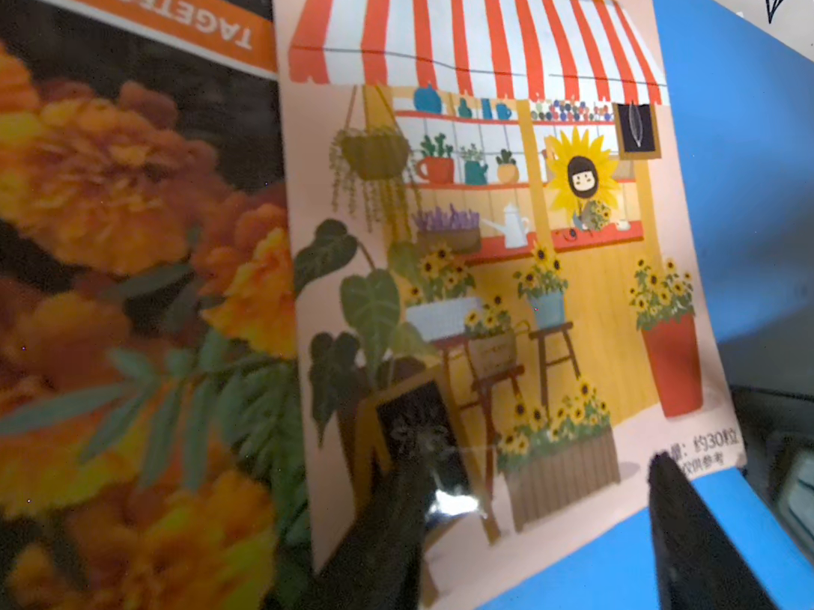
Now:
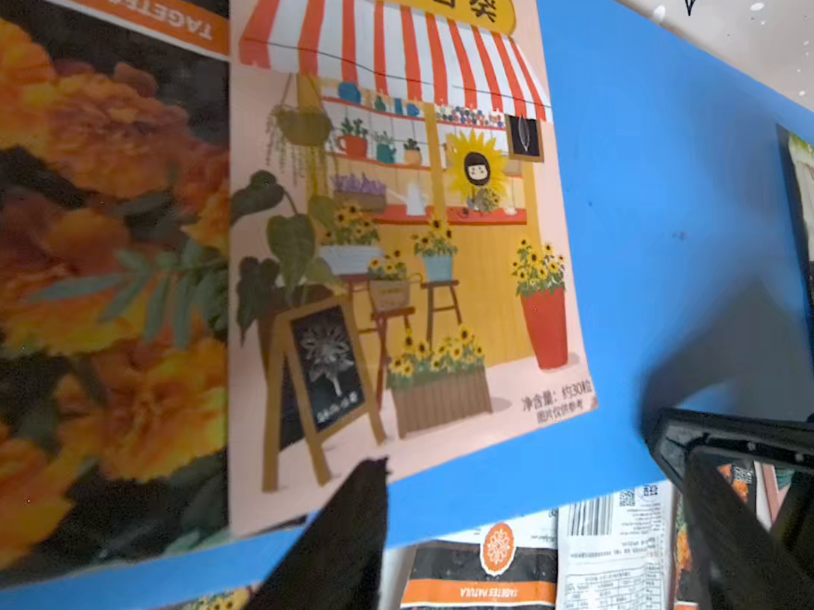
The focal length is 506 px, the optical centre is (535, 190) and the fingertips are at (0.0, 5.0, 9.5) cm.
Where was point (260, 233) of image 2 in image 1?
[332, 301]
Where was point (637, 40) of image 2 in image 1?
[736, 41]
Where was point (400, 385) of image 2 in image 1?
[514, 466]
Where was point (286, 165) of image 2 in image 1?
[357, 208]
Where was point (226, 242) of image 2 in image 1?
[279, 323]
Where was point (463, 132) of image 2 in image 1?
[565, 132]
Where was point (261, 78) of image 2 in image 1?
[319, 97]
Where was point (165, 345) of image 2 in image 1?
[172, 486]
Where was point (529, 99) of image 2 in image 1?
[641, 78]
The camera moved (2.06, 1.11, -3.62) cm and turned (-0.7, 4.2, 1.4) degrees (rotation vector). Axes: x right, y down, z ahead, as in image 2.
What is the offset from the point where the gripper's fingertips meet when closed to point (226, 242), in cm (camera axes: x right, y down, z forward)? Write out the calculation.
In image 1: (279, 323)
Lens distortion: small
Without the rotation = (279, 323) rotated by (0.7, -4.2, -1.4) degrees = (235, 329)
Parallax in y = 329 - 242 = 87 px
Pixels from centre = 329 - 190 = 139 px
Depth = (focal length * move down - pixels from centre * move ahead) / parallax = (506 * 1.11 - 139 * (-3.62)) / 87 = (561.66 - (-503.18)) / 87 = 1064.84 / 87 = 12.2 cm
Right of the camera = (x - centre x) * depth / focal length = (226 - 535) * 12.2 / 506 = -7.5 cm
Down from the camera = (y - centre y) * depth / focal length = (242 - 190) * 12.2 / 506 = 1.3 cm
From the fingertips = (right, down, depth) - fingertips = (-7.5, 1.3, 12.2) - (0.0, 5.0, 9.5) = (-7.5, -3.7, 2.7) cm
If I closed now, would that point be between the fingertips? no
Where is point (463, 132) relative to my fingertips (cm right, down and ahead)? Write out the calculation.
In image 1: (565, 132)
Lens distortion: small
Without the rotation = (565, 132) rotated by (0.7, -4.2, -1.4) degrees = (526, 126)
Parallax in x = 526 - 463 = 63 px
Pixels from centre = 526 - 535 = -9 px
Depth = (focal length * move right - pixels from centre * move ahead) / parallax = (506 * 2.06 - (-9) * (-3.62)) / 63 = (1042.36 - 32.58) / 63 = 1009.78 / 63 = 16.0 cm
Right of the camera = (x - centre x) * depth / focal length = (463 - 535) * 16.0 / 506 = -2.3 cm
Down from the camera = (y - centre y) * depth / focal length = (132 - 190) * 16.0 / 506 = -1.8 cm
From the fingertips = (right, down, depth) - fingertips = (-2.3, -1.8, 16.0) - (0.0, 5.0, 9.5) = (-2.3, -6.8, 6.5) cm
If I closed now, would that point be between the fingertips? no
